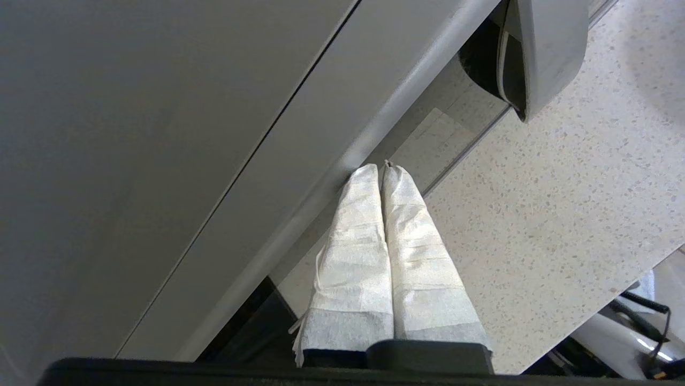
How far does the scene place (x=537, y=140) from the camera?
0.30 metres

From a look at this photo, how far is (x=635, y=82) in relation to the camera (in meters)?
0.27

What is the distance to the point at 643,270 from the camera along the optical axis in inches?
11.27

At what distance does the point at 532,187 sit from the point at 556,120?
61 millimetres

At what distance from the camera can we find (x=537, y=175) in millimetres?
308

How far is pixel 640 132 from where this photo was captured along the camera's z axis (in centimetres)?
27.5

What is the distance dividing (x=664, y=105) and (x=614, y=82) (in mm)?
39

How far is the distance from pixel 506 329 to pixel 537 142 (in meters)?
0.18

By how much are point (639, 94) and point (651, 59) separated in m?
0.03

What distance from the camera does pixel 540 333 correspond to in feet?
1.06

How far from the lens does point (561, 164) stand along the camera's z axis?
0.983ft

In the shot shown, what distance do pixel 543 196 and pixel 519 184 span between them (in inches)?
0.88

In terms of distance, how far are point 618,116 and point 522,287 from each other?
0.551ft

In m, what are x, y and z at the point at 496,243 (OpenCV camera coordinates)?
(0.146, 0.046, 0.330)

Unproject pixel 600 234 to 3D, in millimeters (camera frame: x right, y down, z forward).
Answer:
(222, 34, 295)

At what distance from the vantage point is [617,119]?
0.916ft

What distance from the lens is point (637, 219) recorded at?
0.28 m

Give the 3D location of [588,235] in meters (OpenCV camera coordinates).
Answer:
(0.214, 0.035, 0.299)
